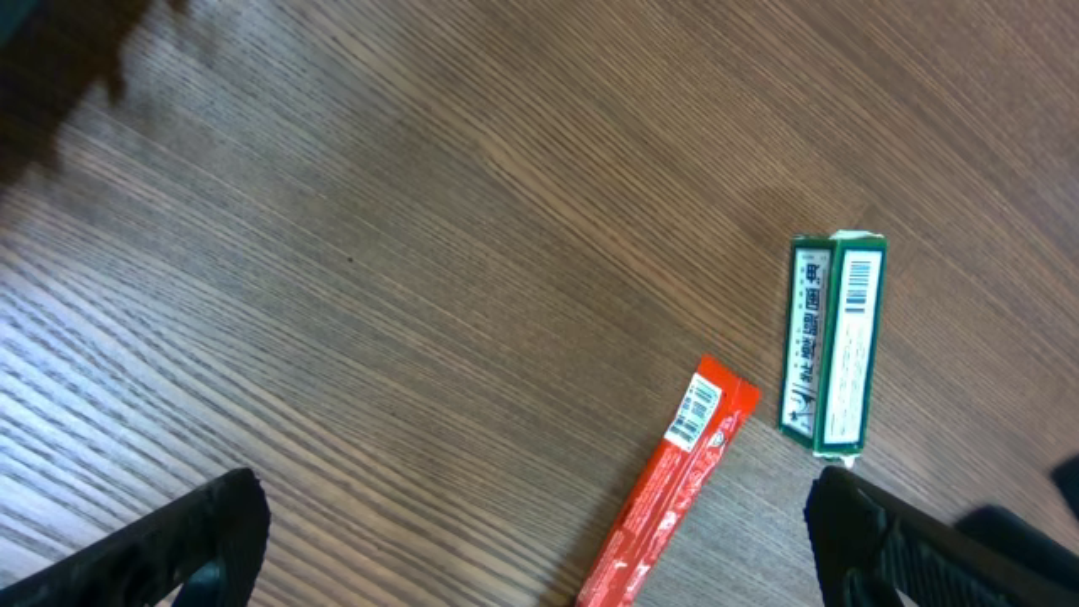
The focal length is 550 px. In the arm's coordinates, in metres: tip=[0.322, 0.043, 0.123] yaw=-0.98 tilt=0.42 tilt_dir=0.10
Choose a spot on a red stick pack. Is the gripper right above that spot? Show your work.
Red stick pack: pixel (720, 397)
Going straight down, the gripper lands at: (472, 355)
Offset right in the image ≈ 0.114 m
Offset up in the image ≈ -0.021 m
Image right, in the arm's axes = (cos(yaw), sin(yaw)) = (cos(-0.98), sin(-0.98)) = (0.557, -0.830)
Image up, in the arm's axes = (-sin(yaw), cos(yaw)) = (0.830, 0.557)
Move = offset right * image right + offset up * image up = 0.114 * (0.557, -0.830) + (-0.021) * (0.830, 0.557) = (0.046, -0.106) m
New position = tip + move = (0.322, 0.043) + (0.046, -0.106) = (0.368, -0.063) m
Distance to move = sqrt(0.046^2 + (-0.106)^2) = 0.116 m
Lined up (within 0.02 m)? 0.116 >= 0.02, so no
